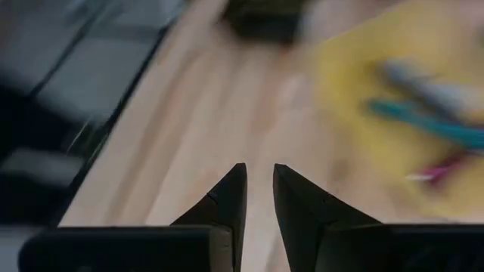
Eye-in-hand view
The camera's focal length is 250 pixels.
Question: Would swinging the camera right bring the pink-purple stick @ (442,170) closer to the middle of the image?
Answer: yes

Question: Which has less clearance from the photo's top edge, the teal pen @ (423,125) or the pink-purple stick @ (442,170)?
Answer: the teal pen

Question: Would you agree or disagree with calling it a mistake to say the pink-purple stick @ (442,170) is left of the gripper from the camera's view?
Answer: agree

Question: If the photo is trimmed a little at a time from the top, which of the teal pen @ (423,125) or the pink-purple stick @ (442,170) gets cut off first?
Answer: the teal pen

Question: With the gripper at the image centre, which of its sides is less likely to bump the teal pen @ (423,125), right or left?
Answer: left

